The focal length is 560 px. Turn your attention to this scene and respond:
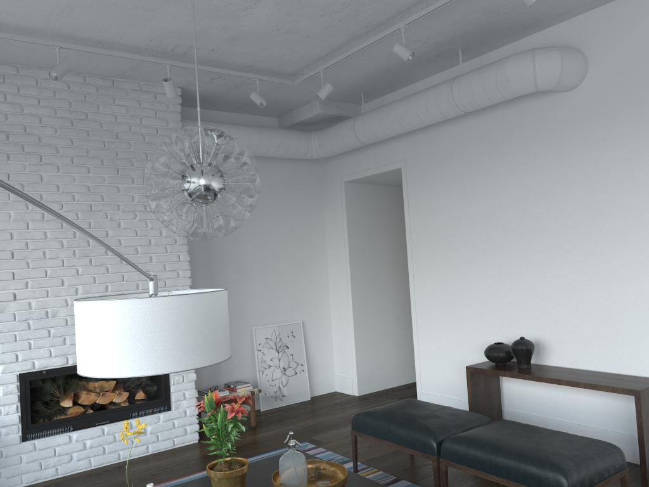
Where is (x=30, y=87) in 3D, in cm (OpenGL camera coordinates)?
(-231, 123, -441)

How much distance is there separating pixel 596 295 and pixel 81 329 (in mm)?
3699

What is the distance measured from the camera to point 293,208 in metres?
6.51

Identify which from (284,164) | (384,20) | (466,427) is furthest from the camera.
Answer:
(284,164)

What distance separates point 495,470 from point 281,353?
3477 mm

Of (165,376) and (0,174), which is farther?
(165,376)

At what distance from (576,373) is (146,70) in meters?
4.12

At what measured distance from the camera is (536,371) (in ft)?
13.7

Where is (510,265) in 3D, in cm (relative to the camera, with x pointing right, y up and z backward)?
(155, -18, -468)

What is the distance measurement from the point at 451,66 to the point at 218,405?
3.74m

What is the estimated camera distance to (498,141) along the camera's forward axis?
4.74 metres

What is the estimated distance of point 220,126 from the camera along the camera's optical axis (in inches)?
217

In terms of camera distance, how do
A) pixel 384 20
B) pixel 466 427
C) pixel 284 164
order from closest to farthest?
pixel 466 427
pixel 384 20
pixel 284 164

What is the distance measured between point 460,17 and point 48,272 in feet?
12.0

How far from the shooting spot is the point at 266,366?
609cm

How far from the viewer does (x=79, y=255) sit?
4.54 metres

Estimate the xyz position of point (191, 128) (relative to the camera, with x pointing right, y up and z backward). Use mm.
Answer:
(-621, 538, -2630)

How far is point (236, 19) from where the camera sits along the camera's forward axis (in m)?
3.85

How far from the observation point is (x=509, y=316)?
4707 millimetres

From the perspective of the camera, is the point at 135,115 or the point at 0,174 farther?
the point at 135,115

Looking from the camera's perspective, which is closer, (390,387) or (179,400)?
(179,400)

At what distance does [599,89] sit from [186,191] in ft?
10.2

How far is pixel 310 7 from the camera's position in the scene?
147 inches
